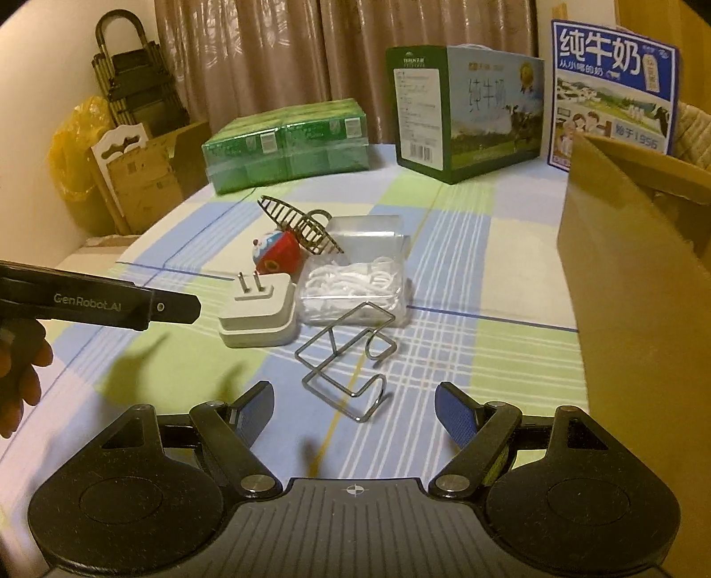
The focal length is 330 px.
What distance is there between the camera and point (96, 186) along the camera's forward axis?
3.395 ft

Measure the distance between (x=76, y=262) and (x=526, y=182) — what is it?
161.8cm

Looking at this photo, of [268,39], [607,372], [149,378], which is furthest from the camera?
[268,39]

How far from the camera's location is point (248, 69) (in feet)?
4.029

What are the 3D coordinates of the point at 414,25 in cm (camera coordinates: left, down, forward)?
(-22.9, -111.7, 94.6)

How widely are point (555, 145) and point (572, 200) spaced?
314 mm

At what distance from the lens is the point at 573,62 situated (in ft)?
1.067

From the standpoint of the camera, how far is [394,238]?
0.301 meters

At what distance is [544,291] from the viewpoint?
25.4 cm

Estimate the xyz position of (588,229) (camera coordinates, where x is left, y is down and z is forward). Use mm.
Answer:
(-175, -59, 202)

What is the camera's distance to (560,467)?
0.180 feet

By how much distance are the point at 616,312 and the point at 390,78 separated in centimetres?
44.0

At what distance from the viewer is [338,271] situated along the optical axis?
0.883 feet

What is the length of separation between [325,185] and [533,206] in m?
0.293

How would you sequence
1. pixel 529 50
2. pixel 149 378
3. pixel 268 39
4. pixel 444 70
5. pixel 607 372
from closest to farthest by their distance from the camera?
pixel 607 372 → pixel 149 378 → pixel 444 70 → pixel 529 50 → pixel 268 39

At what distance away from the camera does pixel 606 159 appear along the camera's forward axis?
0.501 ft

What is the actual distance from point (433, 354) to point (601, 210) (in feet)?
0.513

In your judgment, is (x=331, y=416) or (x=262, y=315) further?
(x=262, y=315)

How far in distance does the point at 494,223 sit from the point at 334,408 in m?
0.271

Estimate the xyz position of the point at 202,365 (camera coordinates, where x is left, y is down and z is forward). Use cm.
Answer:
(12.0, 4.5, 23.7)

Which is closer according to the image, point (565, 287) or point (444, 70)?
point (565, 287)

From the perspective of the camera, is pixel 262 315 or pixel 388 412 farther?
pixel 262 315

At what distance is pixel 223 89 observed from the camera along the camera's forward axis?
4.358 feet
